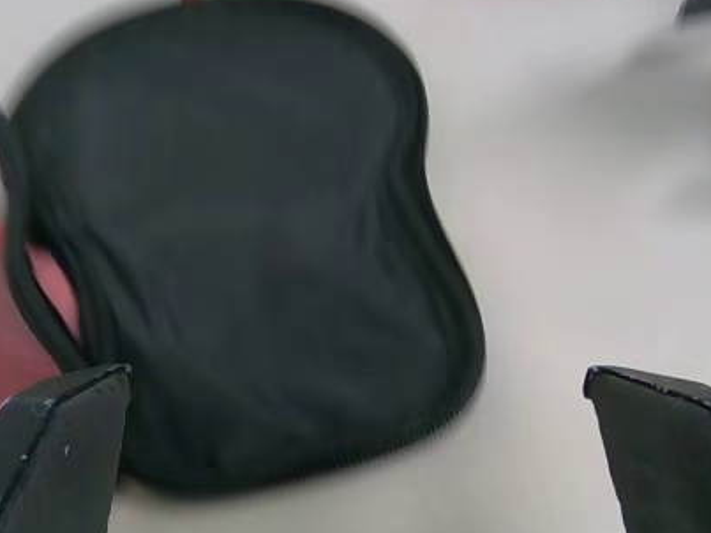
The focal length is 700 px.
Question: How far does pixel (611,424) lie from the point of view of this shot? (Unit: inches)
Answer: around 4.0 in

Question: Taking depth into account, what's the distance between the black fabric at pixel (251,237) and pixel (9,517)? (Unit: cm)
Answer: around 18.5 cm

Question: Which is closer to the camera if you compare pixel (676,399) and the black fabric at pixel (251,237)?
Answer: pixel (676,399)

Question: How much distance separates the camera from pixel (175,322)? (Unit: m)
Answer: around 0.215 m

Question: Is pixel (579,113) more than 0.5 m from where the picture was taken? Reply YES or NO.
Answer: NO

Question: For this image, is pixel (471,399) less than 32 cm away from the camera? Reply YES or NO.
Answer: YES

